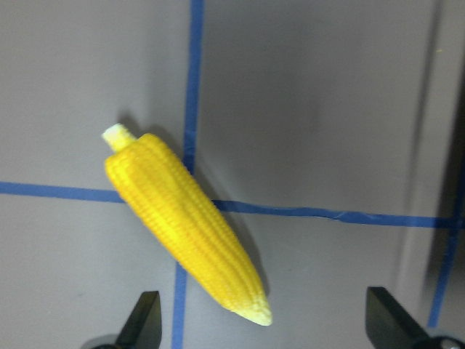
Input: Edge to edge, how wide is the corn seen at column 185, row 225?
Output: About 2.0 inches.
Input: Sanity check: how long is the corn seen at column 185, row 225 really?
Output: About 8.3 inches.
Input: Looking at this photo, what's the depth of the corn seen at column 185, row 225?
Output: About 10.0 inches.
